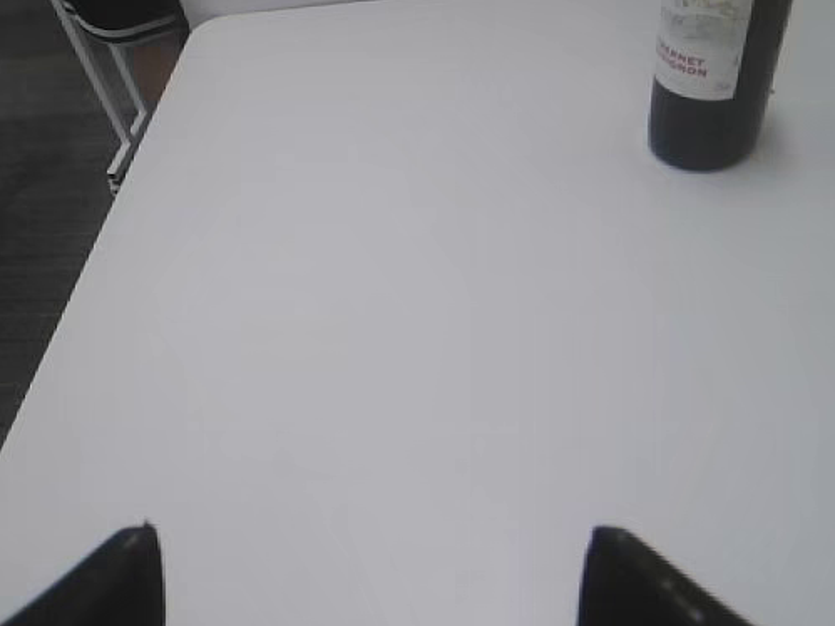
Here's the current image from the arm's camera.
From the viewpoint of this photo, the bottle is 35.7 cm away.
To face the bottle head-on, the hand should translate 15.3 cm to the right and 8.0 cm up.
